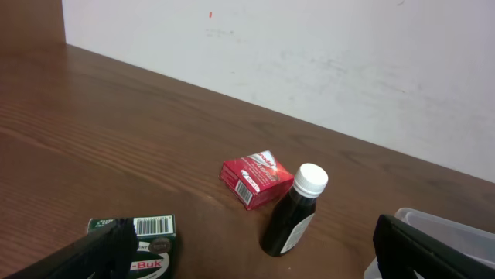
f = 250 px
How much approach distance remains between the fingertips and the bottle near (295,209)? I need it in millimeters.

Something like 127 millimeters.

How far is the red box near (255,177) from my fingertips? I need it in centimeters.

The fingertips are 24 centimeters from the red box near (255,177).

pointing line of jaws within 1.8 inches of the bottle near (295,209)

No.

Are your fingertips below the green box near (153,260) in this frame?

No.

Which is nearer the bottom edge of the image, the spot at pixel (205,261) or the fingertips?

The spot at pixel (205,261) is closer to the bottom edge than the fingertips.

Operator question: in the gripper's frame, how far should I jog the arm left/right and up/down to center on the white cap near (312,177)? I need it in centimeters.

The sideways and vertical offset from the gripper's axis to the white cap near (312,177) is 6 centimeters right and 7 centimeters down.

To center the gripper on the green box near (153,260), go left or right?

It's left for the green box near (153,260).

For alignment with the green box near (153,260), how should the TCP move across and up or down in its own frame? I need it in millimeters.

The sideways and vertical offset from the gripper's axis to the green box near (153,260) is 81 millimeters left and 113 millimeters down.

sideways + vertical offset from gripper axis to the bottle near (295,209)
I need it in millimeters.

Aligning the claw with the bottle near (295,209) in the gripper's own frame takes 47 millimeters right and 103 millimeters down.

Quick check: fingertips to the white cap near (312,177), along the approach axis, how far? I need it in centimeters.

The white cap near (312,177): 13 centimeters.

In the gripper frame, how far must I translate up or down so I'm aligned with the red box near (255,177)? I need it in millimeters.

The TCP, moving up or down in the tool frame to center on the red box near (255,177), needs to go 119 millimeters down.

